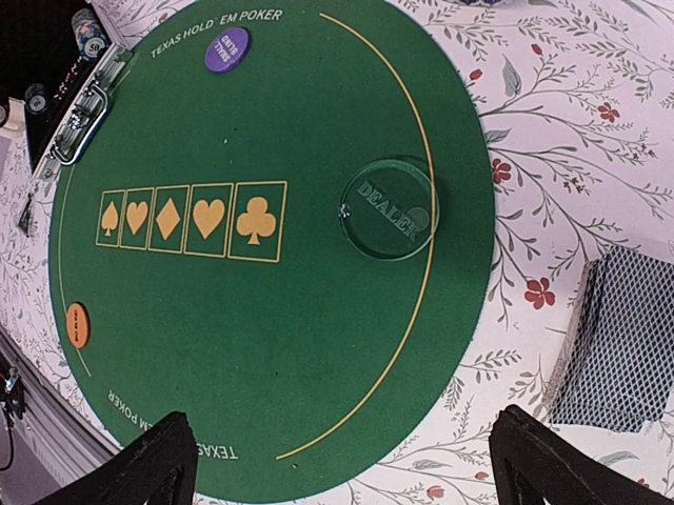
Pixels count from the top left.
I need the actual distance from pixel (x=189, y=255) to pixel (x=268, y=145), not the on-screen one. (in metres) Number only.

0.104

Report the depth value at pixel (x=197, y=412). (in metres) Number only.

0.252

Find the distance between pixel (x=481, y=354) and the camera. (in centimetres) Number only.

19.1

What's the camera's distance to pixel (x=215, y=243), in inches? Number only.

10.1

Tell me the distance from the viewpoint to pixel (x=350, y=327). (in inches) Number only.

8.5

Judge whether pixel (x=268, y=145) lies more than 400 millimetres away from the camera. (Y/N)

N

